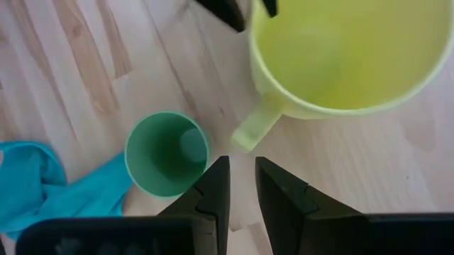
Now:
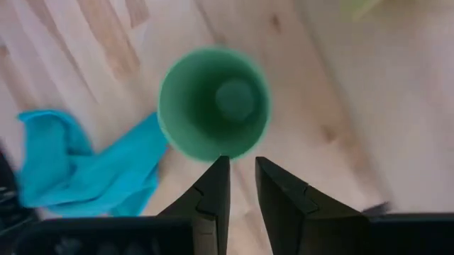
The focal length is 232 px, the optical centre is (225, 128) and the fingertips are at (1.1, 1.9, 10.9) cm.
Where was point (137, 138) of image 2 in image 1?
[108, 171]
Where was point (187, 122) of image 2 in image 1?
[149, 162]
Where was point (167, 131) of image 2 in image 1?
[130, 170]
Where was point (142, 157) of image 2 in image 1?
[109, 189]
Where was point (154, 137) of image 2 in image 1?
[122, 172]
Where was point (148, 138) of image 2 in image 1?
[117, 172]
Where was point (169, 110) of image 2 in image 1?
[135, 153]
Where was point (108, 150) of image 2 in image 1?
[80, 182]
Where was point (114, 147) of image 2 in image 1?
[86, 179]
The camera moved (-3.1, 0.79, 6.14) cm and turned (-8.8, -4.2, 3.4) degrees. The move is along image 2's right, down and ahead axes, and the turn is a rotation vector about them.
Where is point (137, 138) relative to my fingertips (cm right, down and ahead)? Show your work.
Same point in image 1: (108, 171)
Lens distortion: small
Without the rotation = (108, 171) rotated by (8.8, 4.2, -3.4) degrees = (132, 140)
Shift in x = 132 - 137 = -5 px, too small to triangulate
Estimated depth: about 28.4 cm
Right of the camera = (x - centre x) * depth / focal length = (137 - 225) * 28.4 / 232 = -10.8 cm
Down from the camera = (y - centre y) * depth / focal length = (138 - 128) * 28.4 / 232 = 1.2 cm
From the fingertips = (right, down, depth) - fingertips = (-10.8, 1.2, 28.4) - (1.1, 1.9, 10.9) = (-11.9, -0.7, 17.5) cm
Between the fingers? no
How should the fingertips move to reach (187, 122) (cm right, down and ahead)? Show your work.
Same point in image 1: (149, 162)
Lens distortion: small
Without the rotation = (149, 162) rotated by (8.8, 4.2, -3.4) degrees = (169, 130)
Shift in x = 169 - 187 = -18 px
Pixels from centre = 169 - 225 = -56 px
Depth = (focal length * move right - pixels from centre * move ahead) / shift = (232 * (-3.1) - (-56) * 6.14) / (-18) = (-719.2 - (-343.84)) / (-18) = -375.36 / (-18) = 20.9 cm
Right of the camera = (x - centre x) * depth / focal length = (187 - 225) * 20.9 / 232 = -3.4 cm
Down from the camera = (y - centre y) * depth / focal length = (122 - 128) * 20.9 / 232 = -0.5 cm
From the fingertips = (right, down, depth) - fingertips = (-3.4, -0.5, 20.9) - (1.1, 1.9, 10.9) = (-4.5, -2.4, 10.0) cm
Between the fingers? no
